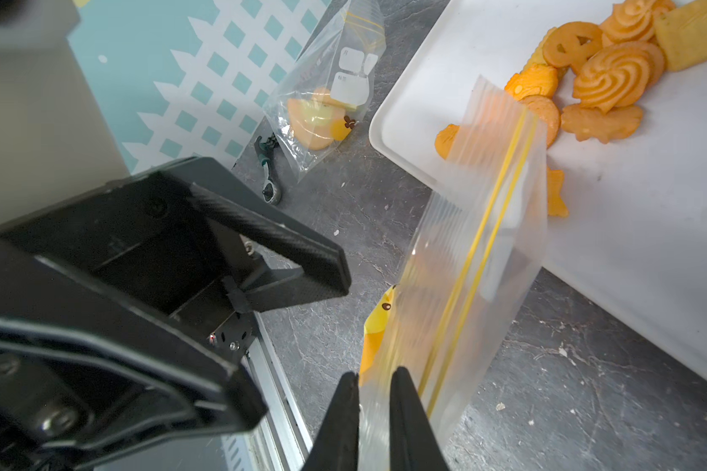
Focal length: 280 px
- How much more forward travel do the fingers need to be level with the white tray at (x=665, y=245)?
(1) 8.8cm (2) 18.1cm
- (1)
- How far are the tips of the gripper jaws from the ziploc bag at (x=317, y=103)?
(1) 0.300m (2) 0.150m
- (1)
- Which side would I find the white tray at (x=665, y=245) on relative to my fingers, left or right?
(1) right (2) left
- (1)
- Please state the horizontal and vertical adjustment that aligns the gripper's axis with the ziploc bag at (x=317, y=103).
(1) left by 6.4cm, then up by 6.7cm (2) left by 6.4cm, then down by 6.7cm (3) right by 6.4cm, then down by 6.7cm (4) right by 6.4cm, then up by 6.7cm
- (1)
